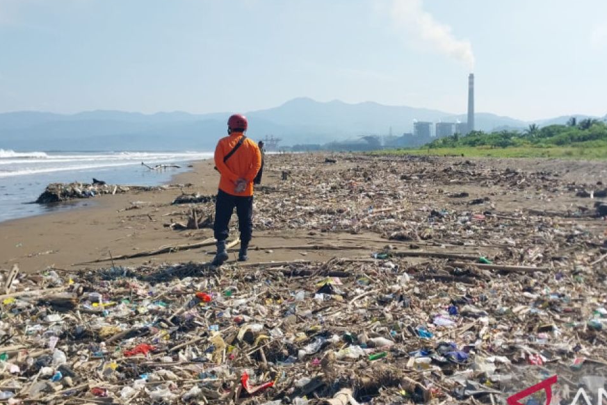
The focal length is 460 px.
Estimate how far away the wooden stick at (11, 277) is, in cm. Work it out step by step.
Edges: (16, 264), (4, 293)
True size ~ 39.7 cm
Size in the image = sqrt((16 - 4)**2 + (293 - 264)**2) = 31 px
Depth = focal length * true size / size in the image = 460 * 39.7 / 31 = 589.1 cm
